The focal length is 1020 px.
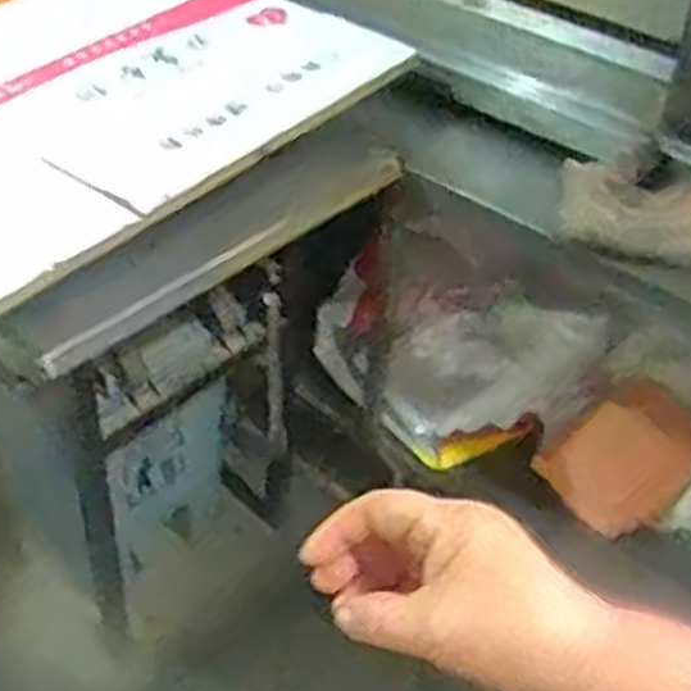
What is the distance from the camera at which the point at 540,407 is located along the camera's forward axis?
1.69 meters

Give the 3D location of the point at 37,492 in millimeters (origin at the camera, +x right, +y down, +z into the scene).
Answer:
(-440, 211, 1425)

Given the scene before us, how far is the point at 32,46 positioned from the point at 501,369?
35.71 inches

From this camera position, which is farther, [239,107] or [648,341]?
[648,341]

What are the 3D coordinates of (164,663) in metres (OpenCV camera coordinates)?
(-0.260, 0.457, 1.439)

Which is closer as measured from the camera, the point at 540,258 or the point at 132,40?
the point at 132,40

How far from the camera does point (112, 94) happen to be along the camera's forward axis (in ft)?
3.99

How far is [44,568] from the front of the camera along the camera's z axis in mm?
1659

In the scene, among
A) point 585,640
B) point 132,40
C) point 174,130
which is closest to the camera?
point 585,640

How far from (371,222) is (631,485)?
597 millimetres

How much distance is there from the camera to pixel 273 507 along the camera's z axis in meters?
1.73

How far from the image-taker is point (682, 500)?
156.7cm

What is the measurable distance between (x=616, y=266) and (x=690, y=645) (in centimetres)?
85.9

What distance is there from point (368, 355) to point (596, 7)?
70.8 cm

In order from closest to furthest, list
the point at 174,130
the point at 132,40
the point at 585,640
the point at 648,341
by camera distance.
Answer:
1. the point at 585,640
2. the point at 174,130
3. the point at 132,40
4. the point at 648,341

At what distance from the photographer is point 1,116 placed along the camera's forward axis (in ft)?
3.79

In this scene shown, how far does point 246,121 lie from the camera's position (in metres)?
1.21

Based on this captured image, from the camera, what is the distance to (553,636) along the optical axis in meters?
0.40

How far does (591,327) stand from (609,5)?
0.63 meters

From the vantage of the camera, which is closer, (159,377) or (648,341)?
(159,377)

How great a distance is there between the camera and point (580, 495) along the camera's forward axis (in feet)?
5.30

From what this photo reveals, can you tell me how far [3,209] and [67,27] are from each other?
1.308 feet

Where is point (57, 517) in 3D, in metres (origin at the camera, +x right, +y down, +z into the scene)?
(-0.412, 0.245, 1.425)
